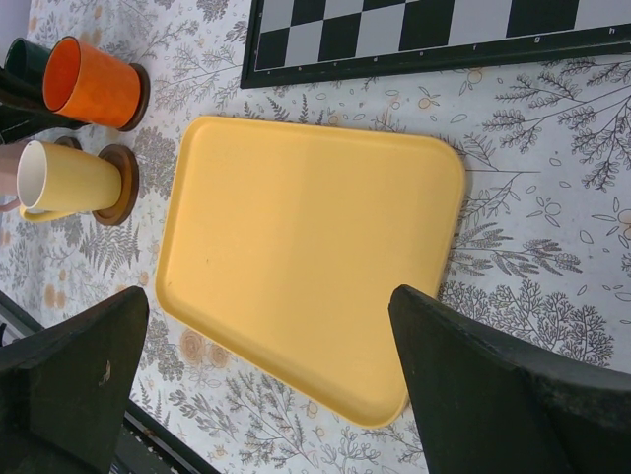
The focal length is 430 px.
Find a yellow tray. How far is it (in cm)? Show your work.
Location: (315, 207)
Opposite edges: (269, 373), (333, 128)
Span in pixels = √((333 - 269)² + (373 - 128)²) = 253 px
Real span ≈ 22.3 cm
Distance from the camera = focal length · real span / span in pixels = 430 · 22.3 / 253 = 37.9 cm
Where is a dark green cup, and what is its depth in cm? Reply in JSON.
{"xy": [28, 56], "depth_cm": 56.2}
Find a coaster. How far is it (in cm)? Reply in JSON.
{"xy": [117, 153], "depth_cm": 56.3}
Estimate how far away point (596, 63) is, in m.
0.252
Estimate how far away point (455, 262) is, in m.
0.298
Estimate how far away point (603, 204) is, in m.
0.246
